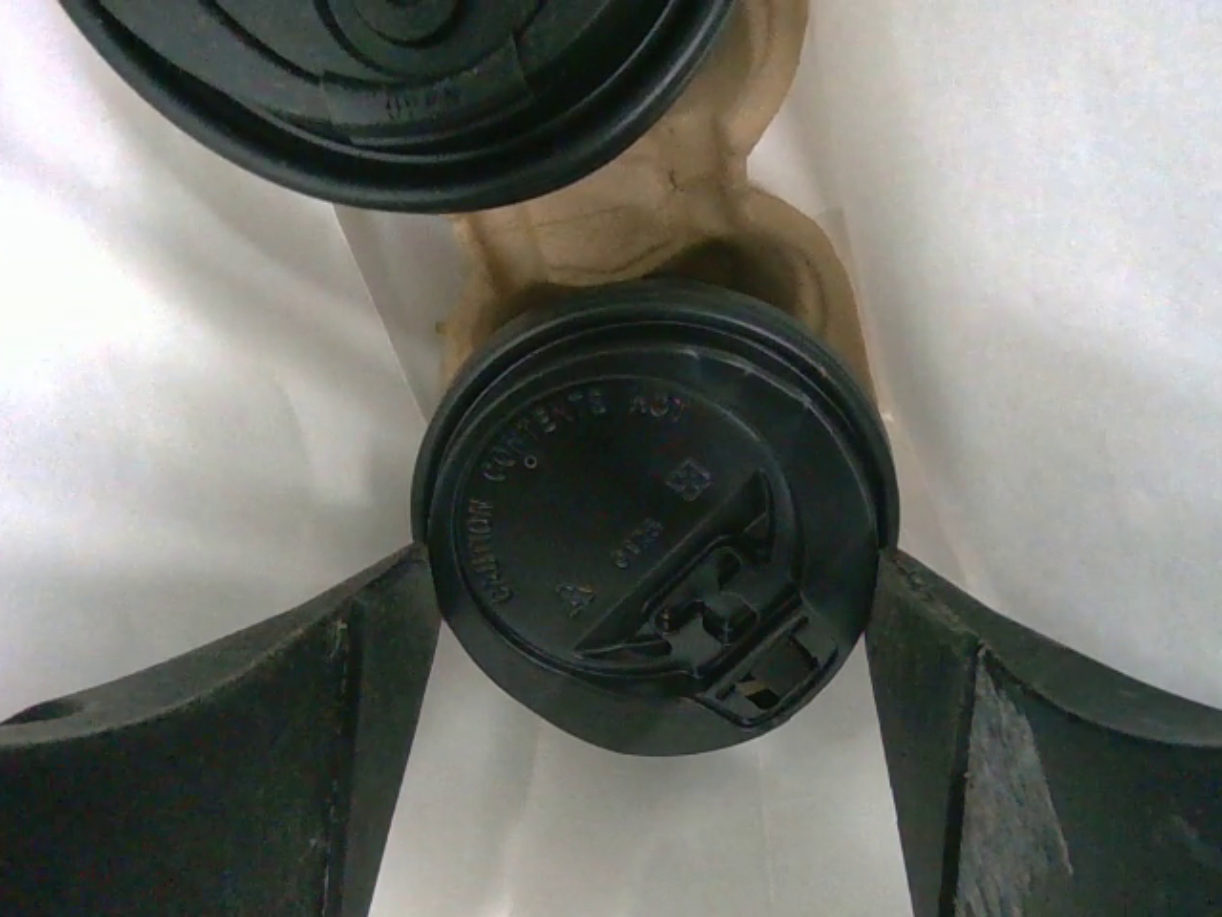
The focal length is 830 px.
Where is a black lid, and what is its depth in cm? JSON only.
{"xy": [655, 518], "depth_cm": 14.0}
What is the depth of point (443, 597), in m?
0.145
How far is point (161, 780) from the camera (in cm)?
6.9
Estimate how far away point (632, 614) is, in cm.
14.8
